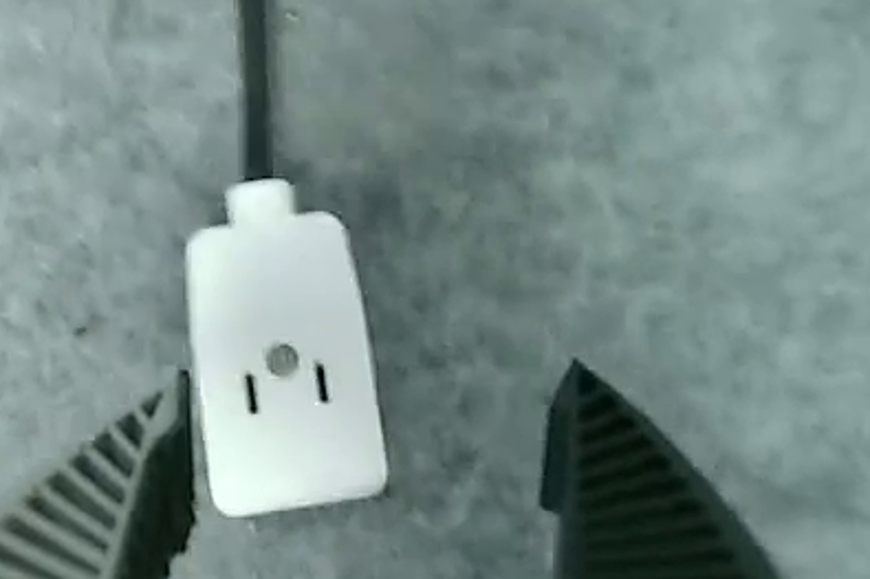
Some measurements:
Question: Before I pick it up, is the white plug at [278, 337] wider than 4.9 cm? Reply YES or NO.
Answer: NO

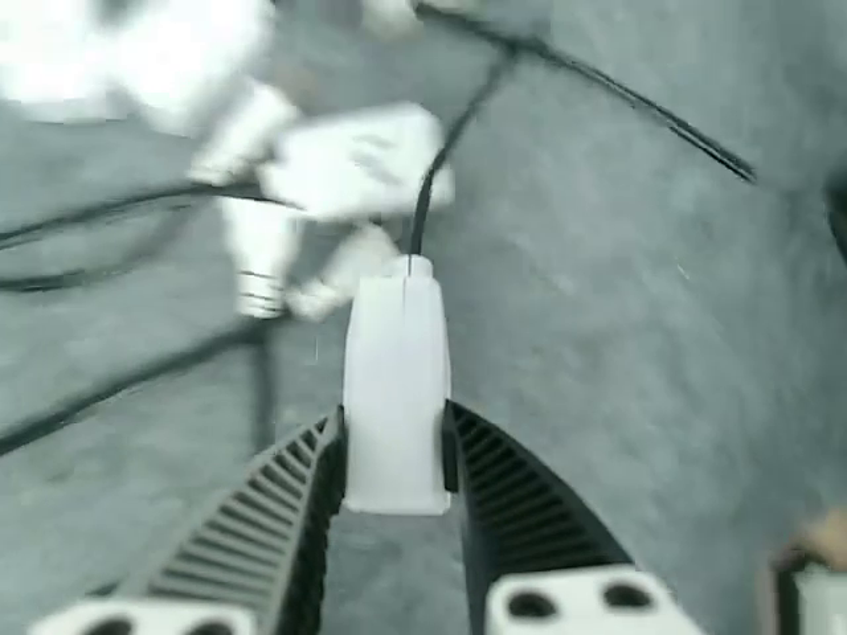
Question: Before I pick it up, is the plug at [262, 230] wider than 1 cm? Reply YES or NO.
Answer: YES

